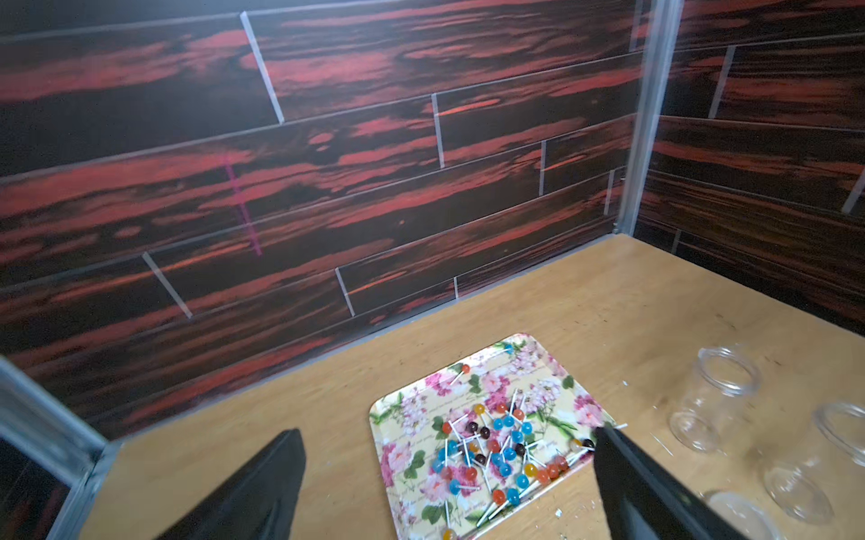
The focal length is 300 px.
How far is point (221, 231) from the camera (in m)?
0.428
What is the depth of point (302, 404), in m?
0.490
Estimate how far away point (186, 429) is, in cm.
48.1
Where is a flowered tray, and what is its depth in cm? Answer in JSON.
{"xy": [515, 364], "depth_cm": 49.7}
